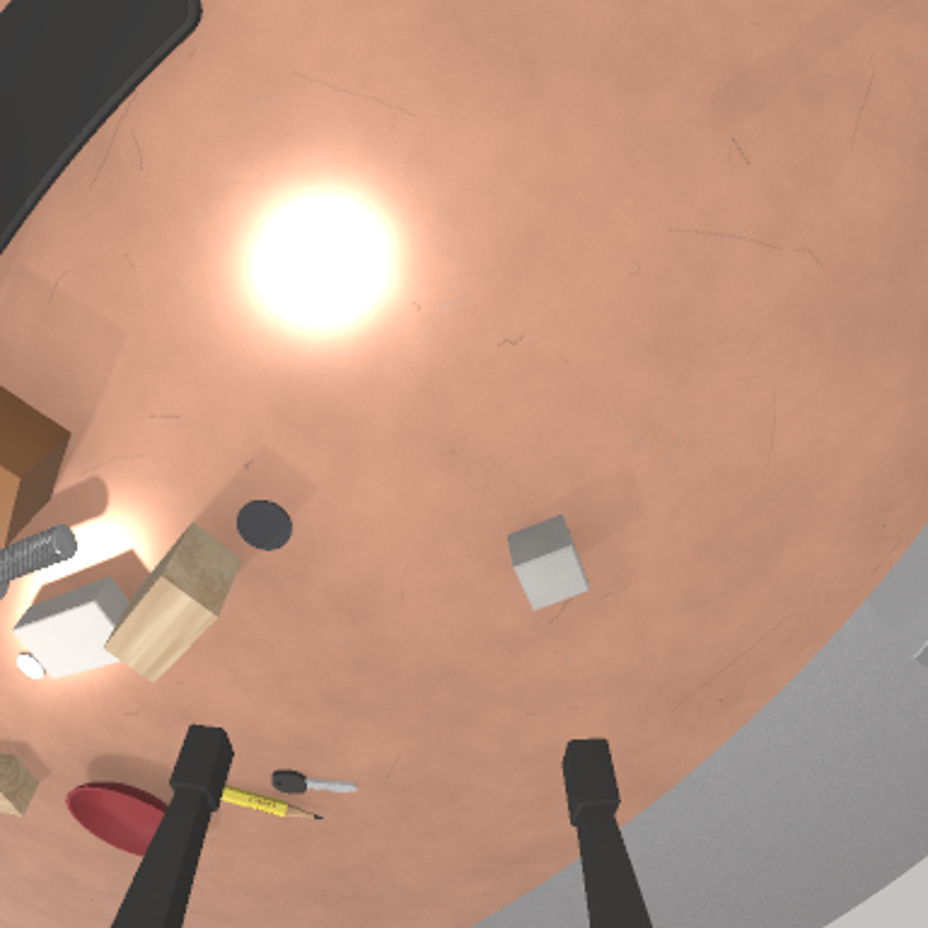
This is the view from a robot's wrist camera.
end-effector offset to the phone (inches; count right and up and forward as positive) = -5.5, 5.7, 4.7
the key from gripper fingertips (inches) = 9.8
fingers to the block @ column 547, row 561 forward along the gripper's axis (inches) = 4.2
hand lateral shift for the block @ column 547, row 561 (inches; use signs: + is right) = 1.9
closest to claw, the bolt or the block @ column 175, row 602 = block
